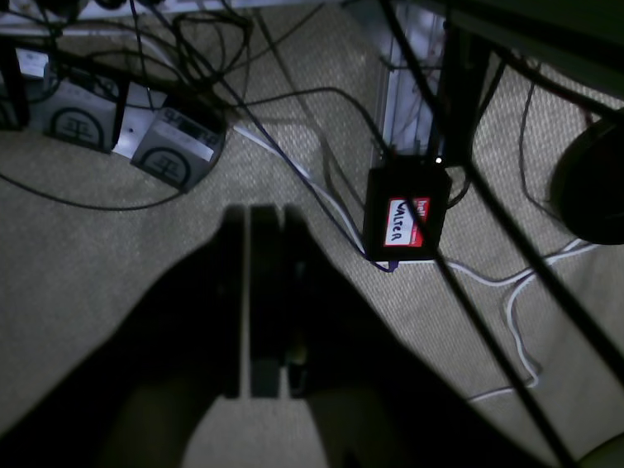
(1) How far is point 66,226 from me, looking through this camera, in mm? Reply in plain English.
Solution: Approximately 663 mm.
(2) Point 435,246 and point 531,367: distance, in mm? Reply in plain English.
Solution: About 466 mm, straight-line.
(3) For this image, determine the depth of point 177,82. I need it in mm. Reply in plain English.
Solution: Close to 586 mm.
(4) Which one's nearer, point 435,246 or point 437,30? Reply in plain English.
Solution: Point 437,30 is nearer the lens.
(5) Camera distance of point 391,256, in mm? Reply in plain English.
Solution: 643 mm, roughly.
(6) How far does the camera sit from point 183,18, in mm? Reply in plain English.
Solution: Estimated at 537 mm.
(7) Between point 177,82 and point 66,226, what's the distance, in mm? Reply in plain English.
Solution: That's roughly 290 mm.
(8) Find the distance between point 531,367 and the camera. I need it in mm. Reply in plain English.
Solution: I'd estimate 937 mm.
